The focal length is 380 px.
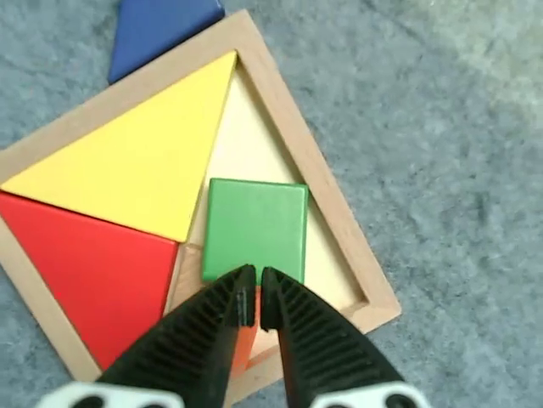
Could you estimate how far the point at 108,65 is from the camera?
14.0 cm

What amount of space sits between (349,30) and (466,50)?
4.4 centimetres

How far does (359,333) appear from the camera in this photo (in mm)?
94

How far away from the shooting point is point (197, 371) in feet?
0.27

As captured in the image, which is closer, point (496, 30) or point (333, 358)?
point (333, 358)

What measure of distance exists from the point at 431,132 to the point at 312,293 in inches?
3.10

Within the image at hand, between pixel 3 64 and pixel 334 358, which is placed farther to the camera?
pixel 3 64

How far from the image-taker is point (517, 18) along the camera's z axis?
0.462ft

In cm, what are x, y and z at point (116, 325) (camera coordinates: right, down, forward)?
(-6.0, 4.4, 13.9)

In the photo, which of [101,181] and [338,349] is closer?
[338,349]

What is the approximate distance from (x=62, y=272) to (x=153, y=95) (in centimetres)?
7.1

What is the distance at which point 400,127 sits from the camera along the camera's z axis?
0.14 metres

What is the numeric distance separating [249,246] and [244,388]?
0.06 meters

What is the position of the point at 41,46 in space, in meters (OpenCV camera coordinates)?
(-0.087, -0.057, 0.139)

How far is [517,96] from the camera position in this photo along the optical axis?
0.14m

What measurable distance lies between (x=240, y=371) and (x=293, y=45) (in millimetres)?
123

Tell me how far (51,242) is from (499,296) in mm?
169

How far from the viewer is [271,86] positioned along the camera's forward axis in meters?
0.13

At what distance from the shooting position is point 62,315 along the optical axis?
139mm

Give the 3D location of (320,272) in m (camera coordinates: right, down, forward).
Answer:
(0.015, 0.026, 0.147)

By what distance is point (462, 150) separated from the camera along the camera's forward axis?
0.14m
